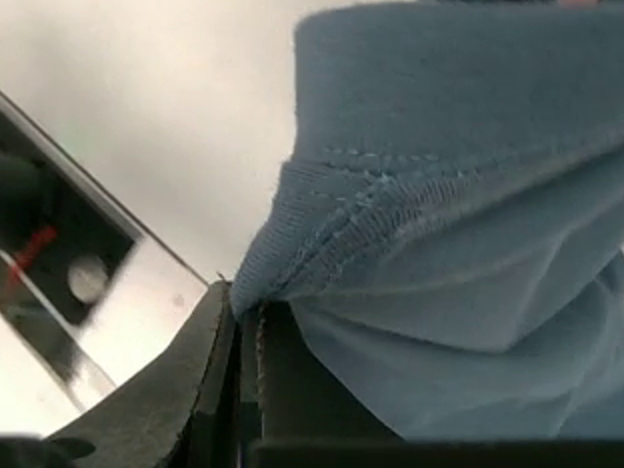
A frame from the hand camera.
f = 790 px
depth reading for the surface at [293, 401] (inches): 3.6
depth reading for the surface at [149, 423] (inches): 3.3
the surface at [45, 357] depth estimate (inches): 21.2
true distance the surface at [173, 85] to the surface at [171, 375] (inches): 17.2
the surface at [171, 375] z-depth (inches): 3.9
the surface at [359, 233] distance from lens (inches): 5.2
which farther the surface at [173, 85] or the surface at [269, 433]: surface at [173, 85]
